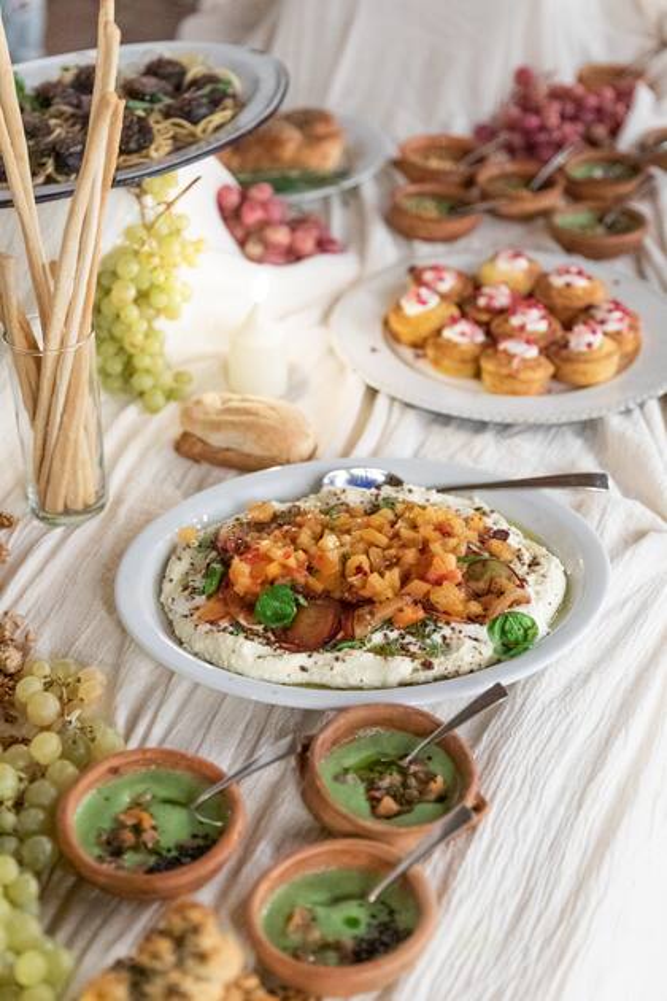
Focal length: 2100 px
From the image, the width of the terracotta bowl at <143, 879> is estimated at 0.12 metres.
In the real world, the longest dimension of the bunch of red grapes at <556, 115> is about 0.18 metres.
In this image, the depth of the bunch of red grapes at <556, 115> is roughly 2.35 metres.
